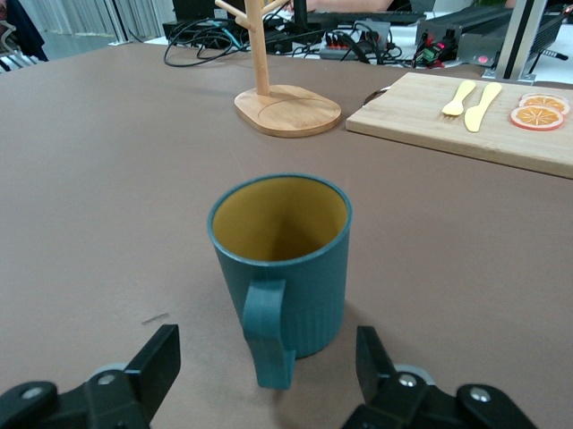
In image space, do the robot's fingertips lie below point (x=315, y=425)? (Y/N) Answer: N
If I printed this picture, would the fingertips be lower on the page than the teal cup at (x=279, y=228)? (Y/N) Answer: Y
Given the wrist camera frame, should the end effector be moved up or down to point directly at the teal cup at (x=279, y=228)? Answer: Up
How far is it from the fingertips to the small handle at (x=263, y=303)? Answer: 0.022 m
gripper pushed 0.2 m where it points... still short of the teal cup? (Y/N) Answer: N
